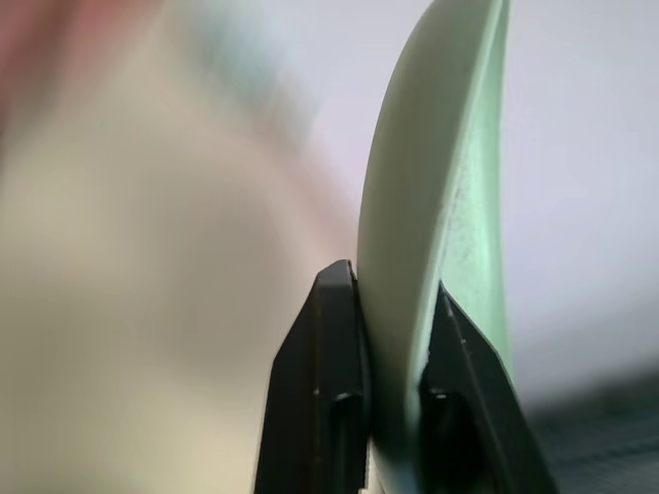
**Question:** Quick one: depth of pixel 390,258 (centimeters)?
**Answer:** About 6.5 cm

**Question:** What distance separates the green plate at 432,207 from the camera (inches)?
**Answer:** About 2.4 in

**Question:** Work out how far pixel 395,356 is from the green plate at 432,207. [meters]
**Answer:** About 0.024 m

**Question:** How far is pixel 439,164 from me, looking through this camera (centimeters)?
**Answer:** About 6.1 cm

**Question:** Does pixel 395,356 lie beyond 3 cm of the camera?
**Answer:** Yes

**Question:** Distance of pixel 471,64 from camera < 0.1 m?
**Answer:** Yes

